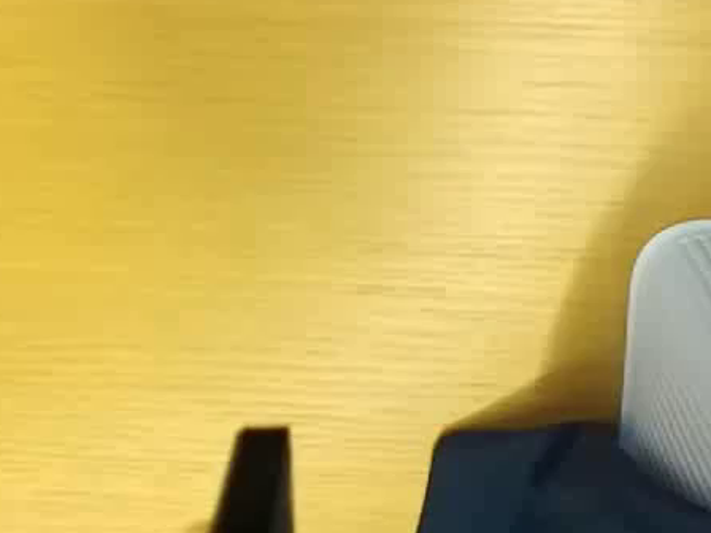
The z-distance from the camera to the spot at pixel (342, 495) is 53.2 centimetres.
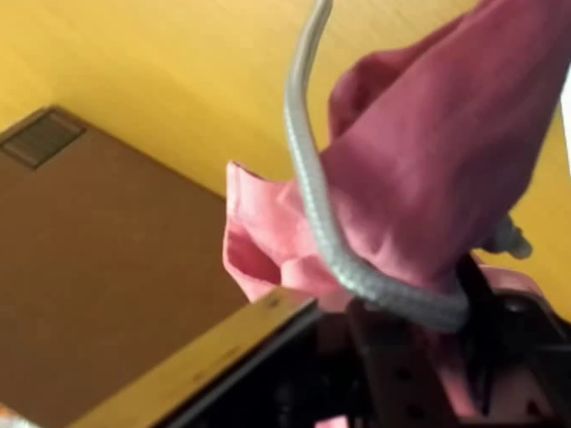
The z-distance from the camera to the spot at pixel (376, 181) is 13.8 centimetres.
